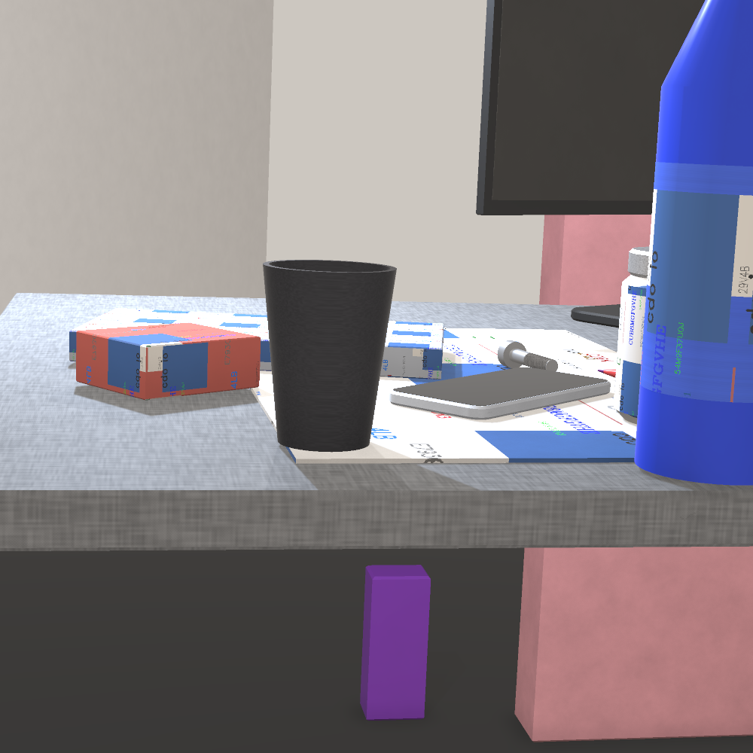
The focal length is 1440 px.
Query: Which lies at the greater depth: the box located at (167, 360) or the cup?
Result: box
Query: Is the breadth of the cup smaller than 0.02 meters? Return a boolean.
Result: false
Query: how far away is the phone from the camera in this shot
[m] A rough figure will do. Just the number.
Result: 0.87
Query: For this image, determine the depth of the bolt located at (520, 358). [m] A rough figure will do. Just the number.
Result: 1.00
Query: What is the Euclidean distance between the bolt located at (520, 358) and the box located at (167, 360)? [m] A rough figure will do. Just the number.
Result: 0.27
